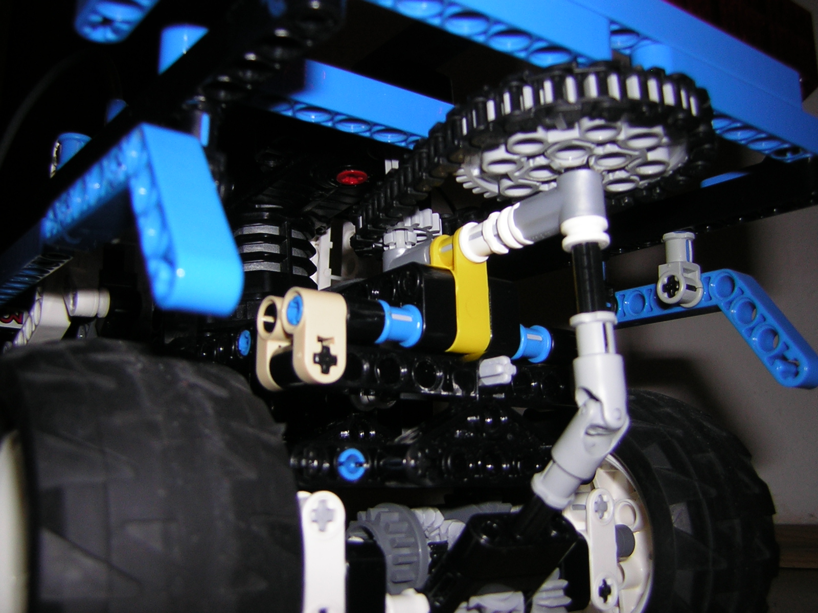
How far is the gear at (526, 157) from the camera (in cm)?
15.6
